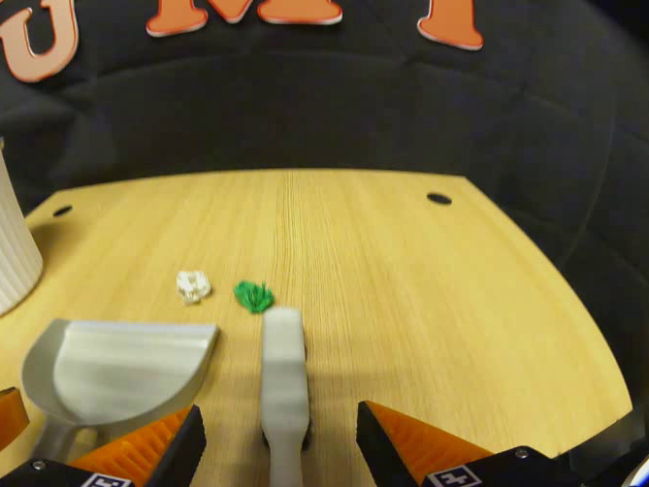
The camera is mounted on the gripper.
What's the depth to the spot at pixel (363, 432)? Measure in inches. Answer in JSON.
Answer:
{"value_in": 4.5}
Give the depth of the spot at pixel (281, 59) relative to the camera. Measure in inches. Answer in JSON.
Answer:
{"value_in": 15.4}
Compute the depth of the spot at pixel (262, 114) in camera coordinates. Measure in inches. Answer in JSON.
Answer:
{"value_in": 17.8}
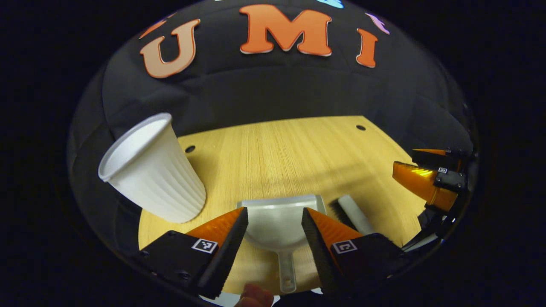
What's the depth to the spot at pixel (161, 192)? Measure in inches. Answer in JSON.
Answer:
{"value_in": 5.8}
Give the depth of the spot at pixel (180, 227) relative to the camera. Measure in inches. Answer in JSON.
Answer:
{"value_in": 8.2}
Compute the depth of the spot at pixel (179, 213) in camera coordinates. Measure in inches. Answer in JSON.
Answer:
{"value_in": 7.5}
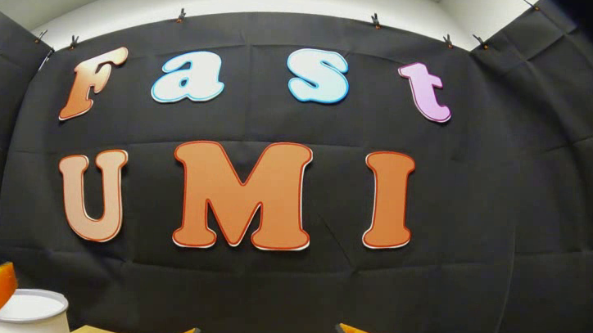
What's the depth to the spot at pixel (454, 91)? Measure in inches. Answer in JSON.
Answer:
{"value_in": 29.4}
Give the depth of the spot at pixel (337, 177) relative to the camera. Measure in inches. Answer in JSON.
Answer:
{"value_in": 23.4}
Compute the depth of the spot at pixel (405, 222) in camera coordinates. Measure in inches. Answer in JSON.
Answer:
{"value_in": 23.3}
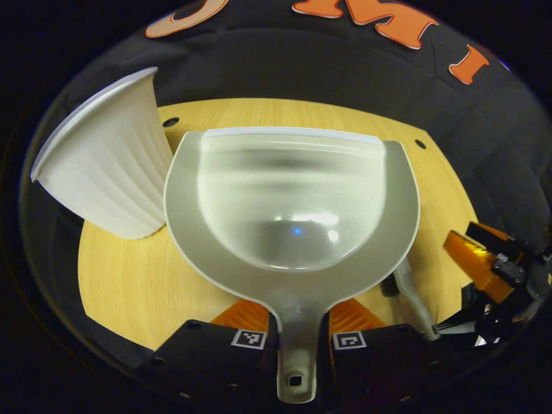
What's the depth to the spot at pixel (236, 316)? Measure in inches. Answer in JSON.
Answer:
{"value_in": 3.3}
Give the depth of the spot at pixel (253, 227) relative to the camera. Measure in inches. Answer in JSON.
Answer:
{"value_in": 6.2}
Compute the depth of the spot at pixel (260, 326) in camera coordinates. Measure in inches. Answer in JSON.
Answer:
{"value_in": 3.0}
